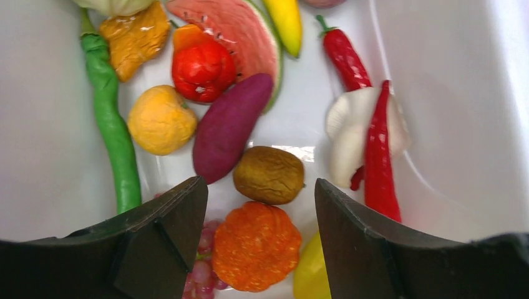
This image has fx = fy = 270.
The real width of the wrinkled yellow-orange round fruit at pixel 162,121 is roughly 55 millimetres.
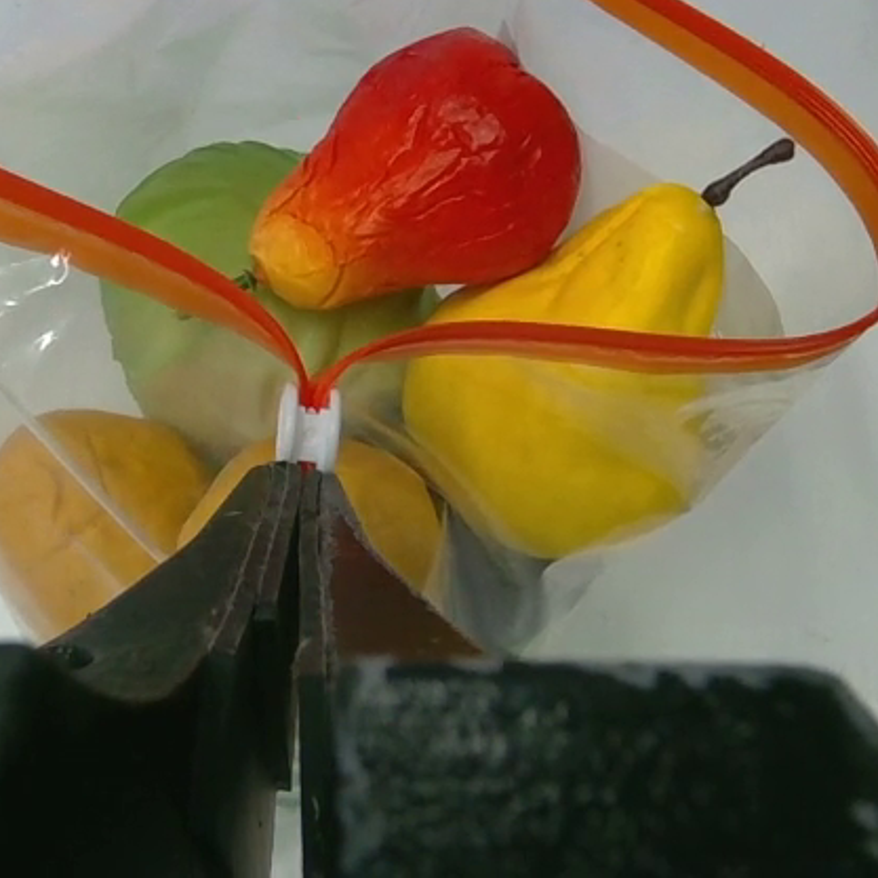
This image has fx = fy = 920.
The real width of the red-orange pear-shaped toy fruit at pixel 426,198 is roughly 58 millimetres.
